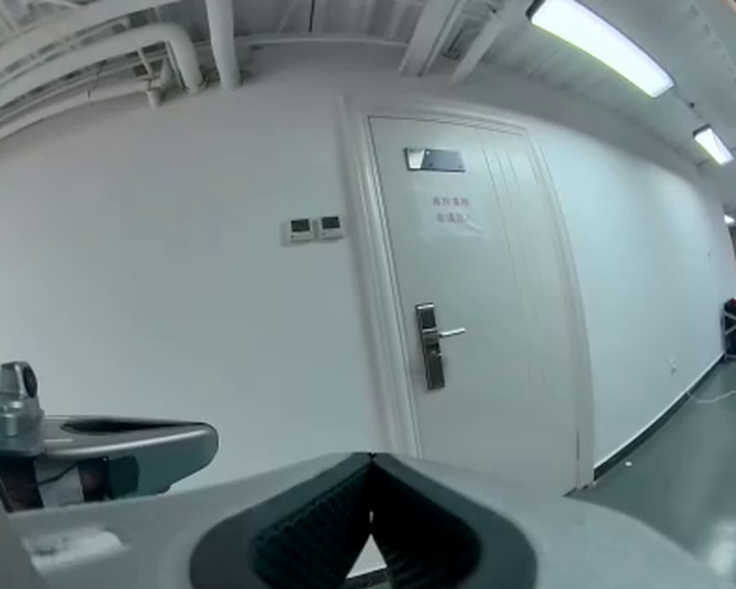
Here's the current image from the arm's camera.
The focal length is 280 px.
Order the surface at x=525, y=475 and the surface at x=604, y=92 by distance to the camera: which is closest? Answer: surface at x=525, y=475
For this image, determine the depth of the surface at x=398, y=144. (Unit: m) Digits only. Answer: 1.12
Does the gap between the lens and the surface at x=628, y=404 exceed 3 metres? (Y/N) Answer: N
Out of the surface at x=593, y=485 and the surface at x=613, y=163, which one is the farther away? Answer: surface at x=613, y=163
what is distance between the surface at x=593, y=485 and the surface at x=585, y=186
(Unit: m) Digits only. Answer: 1.69
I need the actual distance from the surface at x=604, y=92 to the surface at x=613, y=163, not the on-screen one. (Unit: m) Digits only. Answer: 0.59
